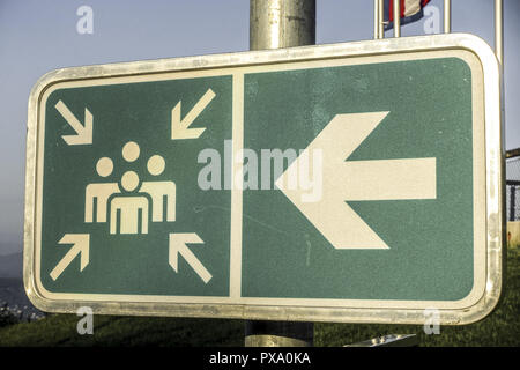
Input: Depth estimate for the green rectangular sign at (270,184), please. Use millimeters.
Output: 1119mm
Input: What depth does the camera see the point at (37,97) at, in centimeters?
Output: 124.7cm
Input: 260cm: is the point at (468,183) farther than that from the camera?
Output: Nope
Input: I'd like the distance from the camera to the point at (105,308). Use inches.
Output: 46.1in
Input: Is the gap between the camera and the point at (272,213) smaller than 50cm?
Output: Nope
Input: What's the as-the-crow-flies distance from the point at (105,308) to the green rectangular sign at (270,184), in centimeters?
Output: 26.5cm
